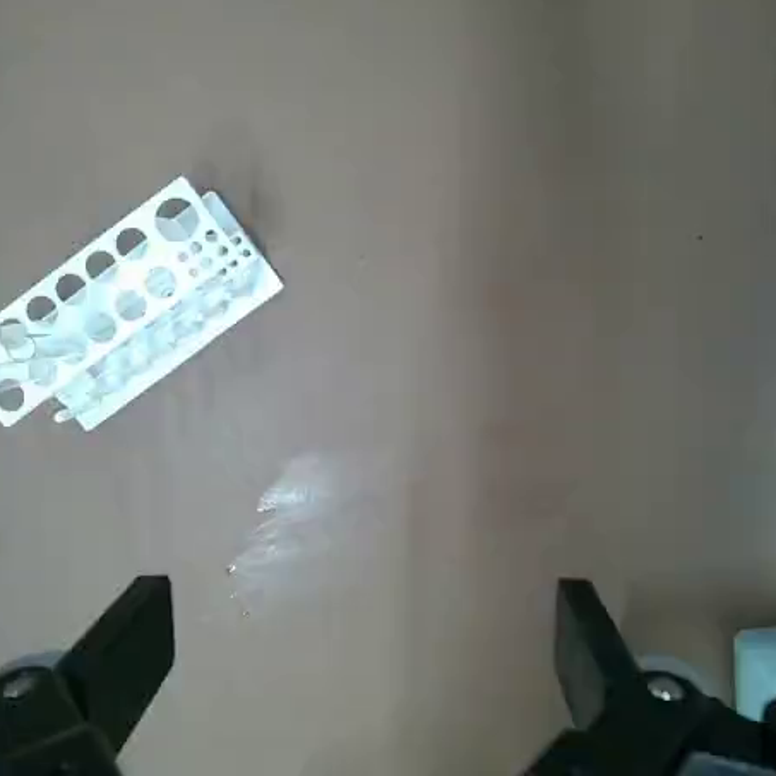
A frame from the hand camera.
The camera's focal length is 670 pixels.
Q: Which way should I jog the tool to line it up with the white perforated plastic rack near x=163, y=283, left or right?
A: Left.
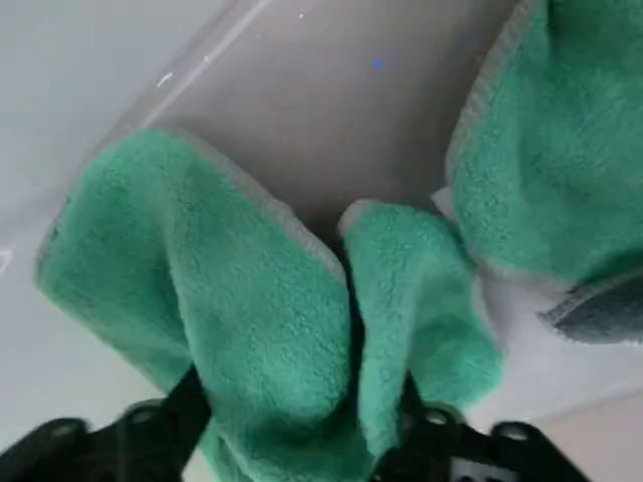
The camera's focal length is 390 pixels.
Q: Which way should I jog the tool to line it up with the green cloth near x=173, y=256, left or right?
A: Left.
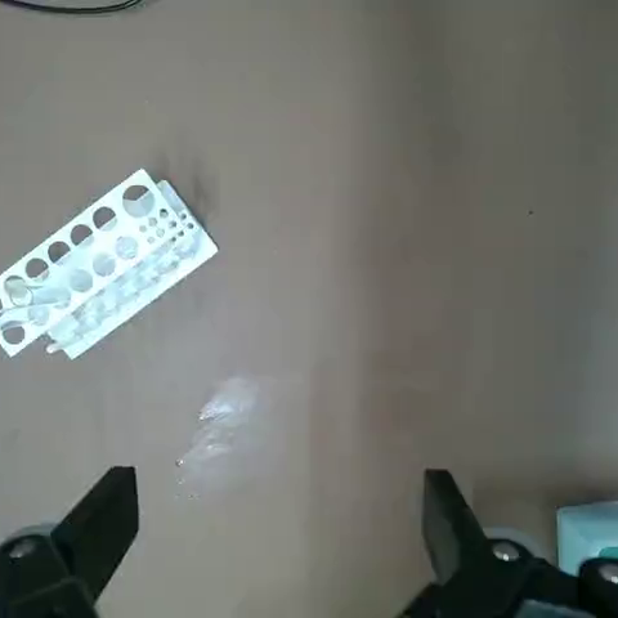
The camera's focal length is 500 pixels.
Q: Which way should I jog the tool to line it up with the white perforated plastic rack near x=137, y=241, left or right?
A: Left.
